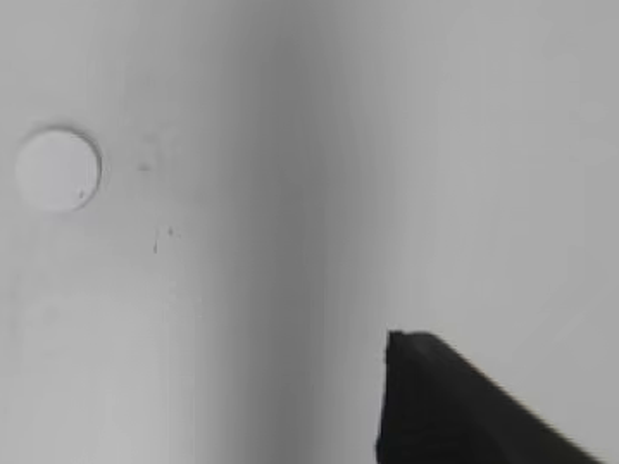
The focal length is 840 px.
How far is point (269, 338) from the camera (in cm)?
38.9
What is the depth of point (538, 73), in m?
0.39
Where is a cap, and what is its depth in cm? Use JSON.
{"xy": [56, 169], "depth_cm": 38.9}
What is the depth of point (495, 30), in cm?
39.0
